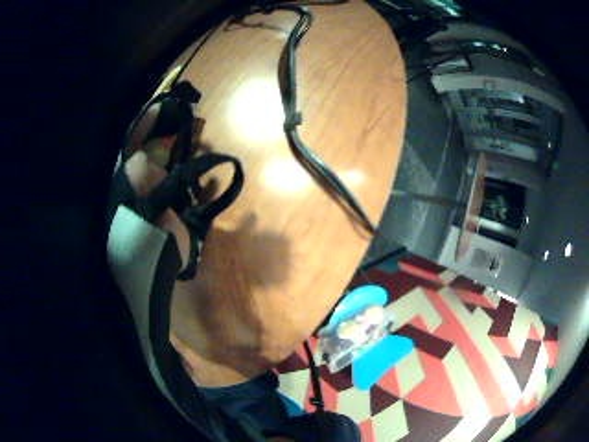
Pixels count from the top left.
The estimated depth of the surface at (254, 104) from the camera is 3 in.
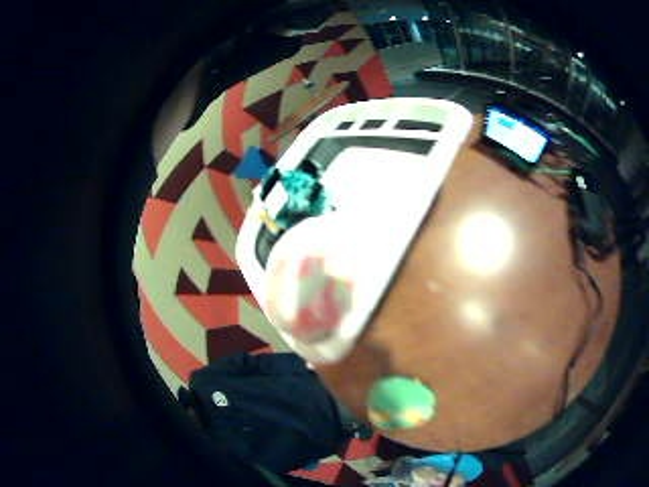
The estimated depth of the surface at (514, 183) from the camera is 9 in.
